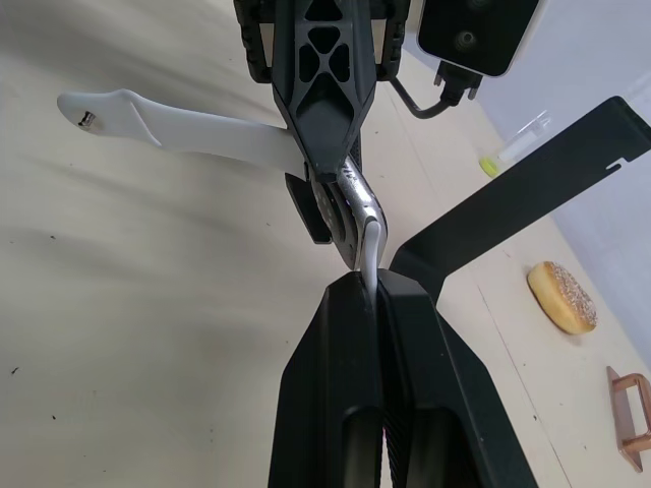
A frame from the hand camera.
Q1. Check the photo: how much farther is the surface at [513, 147] than the surface at [565, 442]? Answer in a sentence.
A1. Depth difference is 11.0 in.

Q2. camera to the surface at [307, 46] longer than camera to the surface at [431, 154]? Yes or no?
A2. no

Q3. How far is the surface at [137, 388] located from the surface at [565, 442]? Tell me briefly.
A3. Close to 12.9 in.

Q4. Would you say the surface at [292, 166] or the surface at [137, 388] is farther from the camera? Answer in a sentence.
A4. The farther one is the surface at [137, 388].

